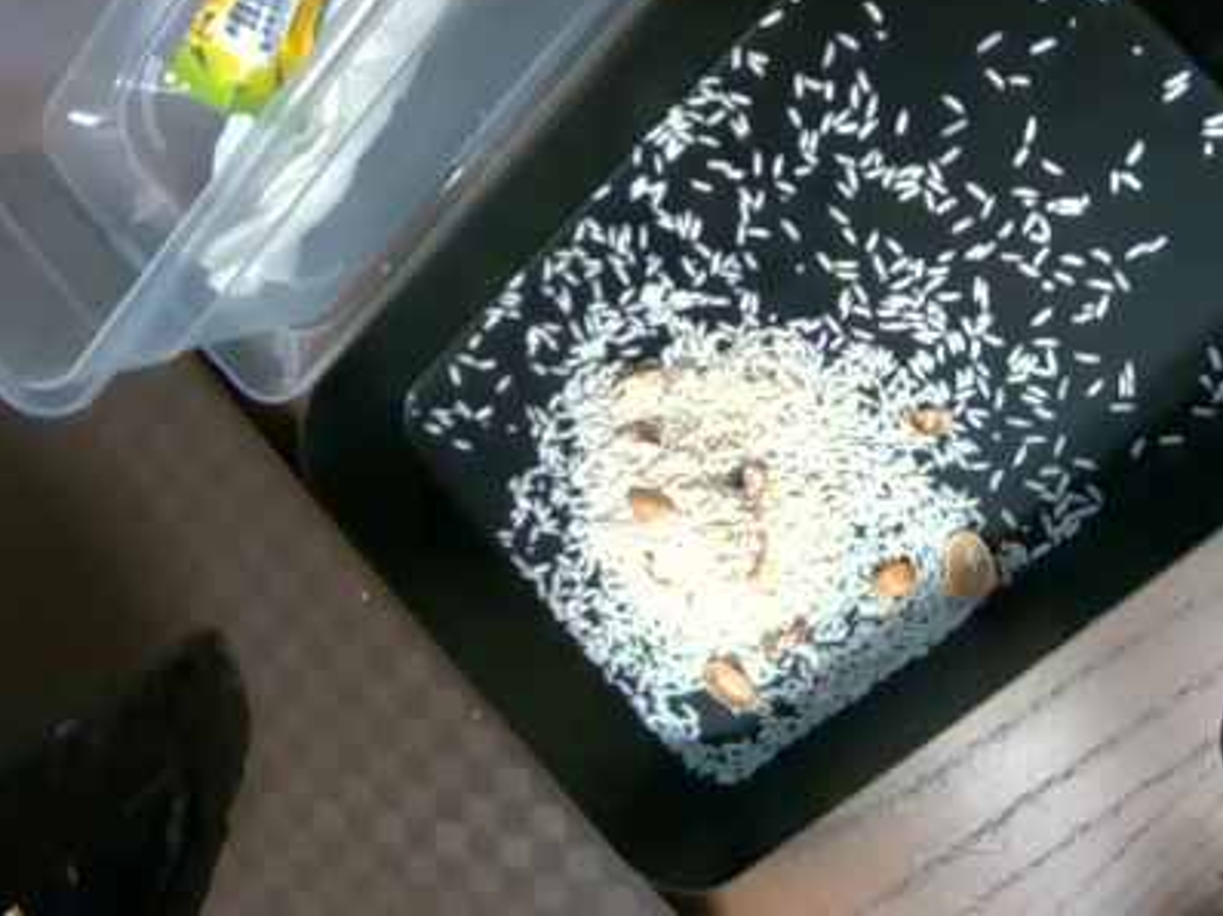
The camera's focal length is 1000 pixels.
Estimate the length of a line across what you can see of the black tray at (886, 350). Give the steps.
True size ≈ 20.5 cm
Edge pixels: (620, 44), (1108, 605)
Size in pixels = √((1108 − 620)² + (605 − 44)²) = 744 px
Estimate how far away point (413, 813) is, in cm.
34.8
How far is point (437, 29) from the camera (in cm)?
26.1
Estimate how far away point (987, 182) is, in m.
0.269
